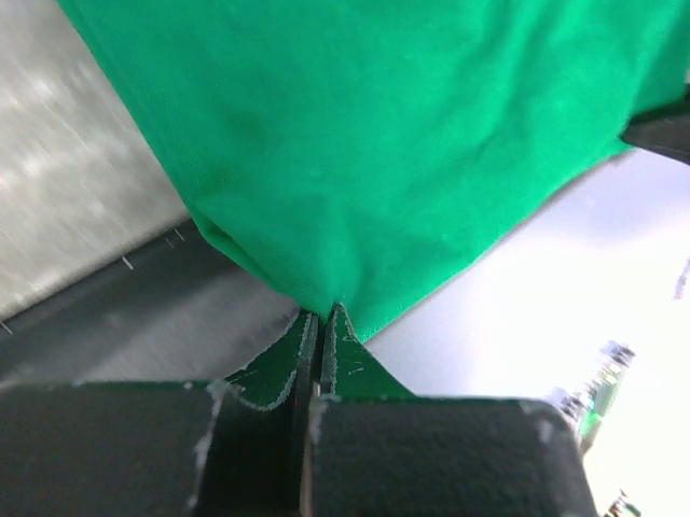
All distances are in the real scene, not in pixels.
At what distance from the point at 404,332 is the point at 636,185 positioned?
0.27 meters

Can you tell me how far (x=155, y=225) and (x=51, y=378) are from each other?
0.220 feet

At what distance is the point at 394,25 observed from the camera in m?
0.14

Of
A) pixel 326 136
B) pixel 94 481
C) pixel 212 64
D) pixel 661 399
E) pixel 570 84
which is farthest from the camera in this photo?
pixel 661 399

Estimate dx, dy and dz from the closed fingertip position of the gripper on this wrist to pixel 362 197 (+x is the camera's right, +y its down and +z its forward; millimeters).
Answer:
(13, -42, 13)

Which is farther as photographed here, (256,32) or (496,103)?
(496,103)

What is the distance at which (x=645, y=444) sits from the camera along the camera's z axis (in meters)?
0.74

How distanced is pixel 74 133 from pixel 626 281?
21.32 inches

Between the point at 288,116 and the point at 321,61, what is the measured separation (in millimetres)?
21

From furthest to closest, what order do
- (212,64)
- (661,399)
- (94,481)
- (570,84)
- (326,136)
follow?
(661,399)
(570,84)
(326,136)
(212,64)
(94,481)

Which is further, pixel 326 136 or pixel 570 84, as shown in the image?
pixel 570 84

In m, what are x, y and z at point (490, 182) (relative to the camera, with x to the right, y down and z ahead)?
(0.061, -0.033, 0.176)

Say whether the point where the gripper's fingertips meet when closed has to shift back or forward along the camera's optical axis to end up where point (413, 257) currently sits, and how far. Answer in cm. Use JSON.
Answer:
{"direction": "forward", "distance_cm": 1.9}

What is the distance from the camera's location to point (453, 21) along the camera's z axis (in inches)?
5.99

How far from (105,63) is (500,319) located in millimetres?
313

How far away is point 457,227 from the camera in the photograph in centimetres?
17.5

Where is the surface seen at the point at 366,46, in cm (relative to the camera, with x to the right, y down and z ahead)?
(0.8, -7.4, 14.4)

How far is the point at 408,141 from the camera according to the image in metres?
0.16

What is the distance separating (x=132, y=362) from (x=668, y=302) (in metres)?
0.73

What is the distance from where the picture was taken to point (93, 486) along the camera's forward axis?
0.03 m

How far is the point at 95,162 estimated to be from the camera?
129mm

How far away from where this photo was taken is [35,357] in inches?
5.67

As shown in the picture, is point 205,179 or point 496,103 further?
point 496,103

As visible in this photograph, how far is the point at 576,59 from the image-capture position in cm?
17.3

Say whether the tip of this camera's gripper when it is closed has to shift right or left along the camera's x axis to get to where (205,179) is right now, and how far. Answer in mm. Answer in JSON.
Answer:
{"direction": "left", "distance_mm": 40}

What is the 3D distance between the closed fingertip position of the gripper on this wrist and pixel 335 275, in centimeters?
1.3

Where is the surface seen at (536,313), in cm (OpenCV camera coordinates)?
(17.2, 4.7, 37.5)
